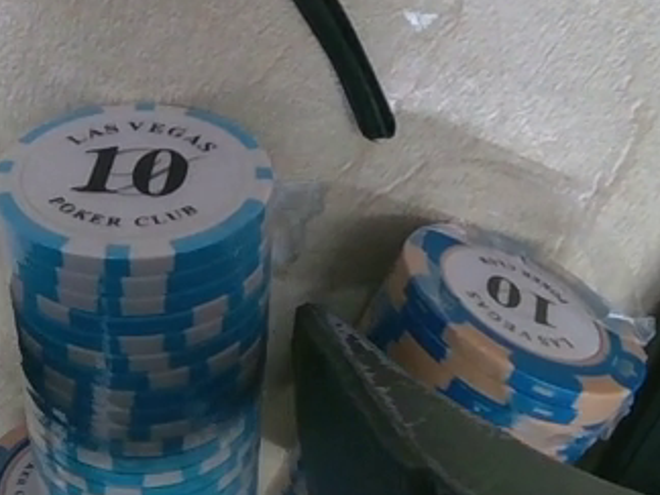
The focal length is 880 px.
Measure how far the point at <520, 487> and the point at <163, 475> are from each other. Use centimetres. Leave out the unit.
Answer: 7
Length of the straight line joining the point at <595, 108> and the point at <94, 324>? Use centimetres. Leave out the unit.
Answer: 9
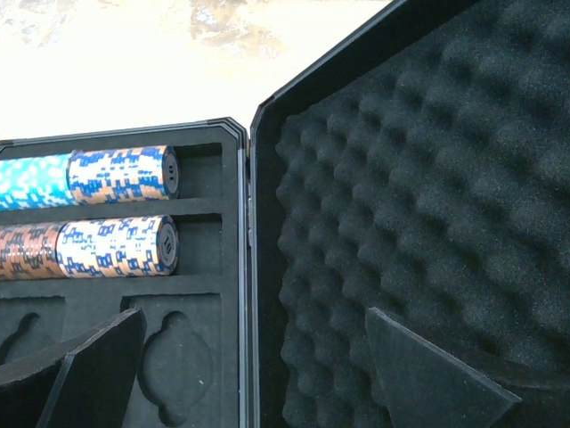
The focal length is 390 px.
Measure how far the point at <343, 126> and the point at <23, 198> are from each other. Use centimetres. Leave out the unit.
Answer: 22
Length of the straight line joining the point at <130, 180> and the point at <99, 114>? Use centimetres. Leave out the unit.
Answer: 13
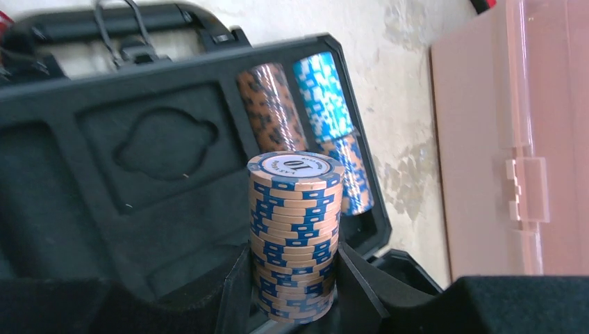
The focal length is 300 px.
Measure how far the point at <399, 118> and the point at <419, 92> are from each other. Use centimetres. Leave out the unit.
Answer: 6
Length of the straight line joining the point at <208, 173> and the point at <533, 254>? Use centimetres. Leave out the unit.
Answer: 35
